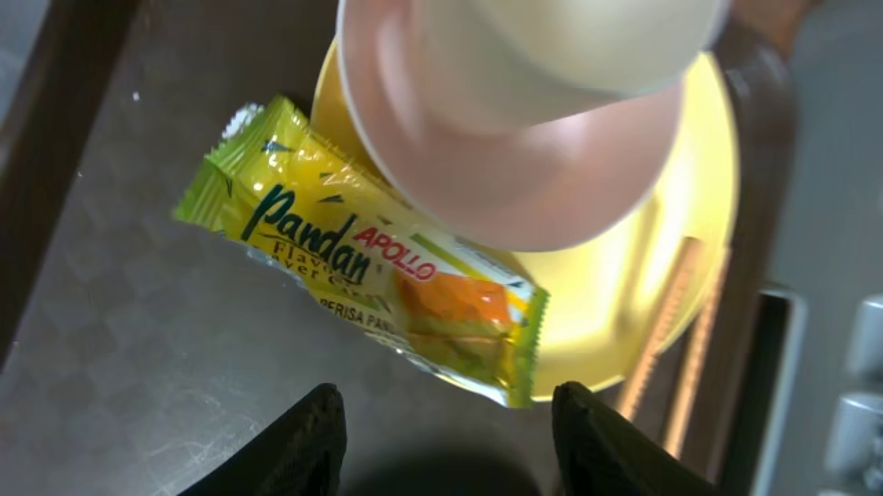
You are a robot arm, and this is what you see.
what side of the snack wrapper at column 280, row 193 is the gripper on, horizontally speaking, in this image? right
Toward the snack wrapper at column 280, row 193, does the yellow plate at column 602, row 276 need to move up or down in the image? up
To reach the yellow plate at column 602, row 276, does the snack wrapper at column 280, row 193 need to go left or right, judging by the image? right
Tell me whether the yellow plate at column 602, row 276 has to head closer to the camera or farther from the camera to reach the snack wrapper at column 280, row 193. closer
